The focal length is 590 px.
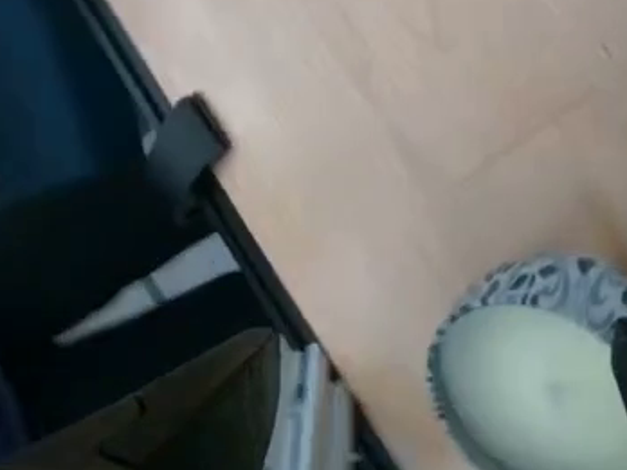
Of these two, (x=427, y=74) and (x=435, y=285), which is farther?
(x=435, y=285)

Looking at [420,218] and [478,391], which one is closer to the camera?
[478,391]

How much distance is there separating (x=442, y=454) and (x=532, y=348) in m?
0.108

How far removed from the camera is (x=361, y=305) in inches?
8.94

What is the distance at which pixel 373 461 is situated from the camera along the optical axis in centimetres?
23.7

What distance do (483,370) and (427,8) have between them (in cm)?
10.1

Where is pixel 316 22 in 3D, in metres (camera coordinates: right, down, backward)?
(0.001, -0.069, -0.189)

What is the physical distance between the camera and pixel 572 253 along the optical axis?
0.157 meters

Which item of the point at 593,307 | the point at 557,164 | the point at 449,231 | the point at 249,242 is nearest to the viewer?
the point at 593,307

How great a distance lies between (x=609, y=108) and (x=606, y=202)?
0.025 metres

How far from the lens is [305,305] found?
0.251m

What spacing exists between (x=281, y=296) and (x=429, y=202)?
0.097 meters

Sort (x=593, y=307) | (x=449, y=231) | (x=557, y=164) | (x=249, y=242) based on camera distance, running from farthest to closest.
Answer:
(x=249, y=242) > (x=449, y=231) > (x=557, y=164) > (x=593, y=307)

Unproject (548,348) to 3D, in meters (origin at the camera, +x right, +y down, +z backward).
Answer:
(0.058, 0.028, -0.137)

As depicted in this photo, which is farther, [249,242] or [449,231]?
[249,242]

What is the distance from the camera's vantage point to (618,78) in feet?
0.432

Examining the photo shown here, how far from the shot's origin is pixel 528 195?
16.0cm

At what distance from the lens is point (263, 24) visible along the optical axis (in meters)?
0.205

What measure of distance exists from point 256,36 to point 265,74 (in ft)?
0.043

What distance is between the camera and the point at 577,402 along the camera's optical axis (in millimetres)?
137

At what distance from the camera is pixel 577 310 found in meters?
0.126

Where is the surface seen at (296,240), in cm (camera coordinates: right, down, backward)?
(-0.6, 0.2, -23.9)

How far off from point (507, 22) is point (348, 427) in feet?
0.532
